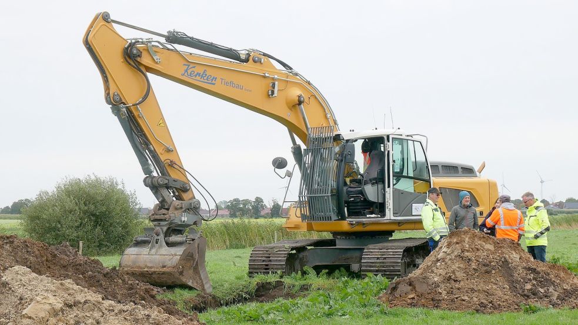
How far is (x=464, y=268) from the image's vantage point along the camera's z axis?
8.95m

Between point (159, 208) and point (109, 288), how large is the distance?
244cm

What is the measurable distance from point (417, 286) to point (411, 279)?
0.17 metres

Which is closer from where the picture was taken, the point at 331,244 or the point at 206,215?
the point at 206,215

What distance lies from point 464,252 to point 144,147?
5.07m

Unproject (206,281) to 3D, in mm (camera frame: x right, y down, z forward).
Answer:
(-1280, 1834, 10062)

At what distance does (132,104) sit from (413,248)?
559cm

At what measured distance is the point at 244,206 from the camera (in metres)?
33.0

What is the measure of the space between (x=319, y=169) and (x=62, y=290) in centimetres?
579

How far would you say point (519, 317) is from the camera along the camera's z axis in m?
7.75

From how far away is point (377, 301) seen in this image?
8.56 m

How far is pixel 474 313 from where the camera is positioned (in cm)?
802

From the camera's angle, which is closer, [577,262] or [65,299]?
[65,299]

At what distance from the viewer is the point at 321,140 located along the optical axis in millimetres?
11789

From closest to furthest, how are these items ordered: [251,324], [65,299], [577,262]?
[65,299] < [251,324] < [577,262]

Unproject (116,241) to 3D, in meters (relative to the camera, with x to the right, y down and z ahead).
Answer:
(-6.76, 3.08, 25.47)

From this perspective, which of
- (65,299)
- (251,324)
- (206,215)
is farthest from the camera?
(206,215)

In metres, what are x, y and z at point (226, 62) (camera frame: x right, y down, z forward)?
(-1.03, -1.66, 10.79)

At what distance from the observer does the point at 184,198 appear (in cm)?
1037

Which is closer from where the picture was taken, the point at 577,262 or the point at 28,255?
the point at 28,255

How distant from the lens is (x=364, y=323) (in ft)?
25.0

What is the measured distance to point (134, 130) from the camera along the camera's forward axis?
33.0 feet

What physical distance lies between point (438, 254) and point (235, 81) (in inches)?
170
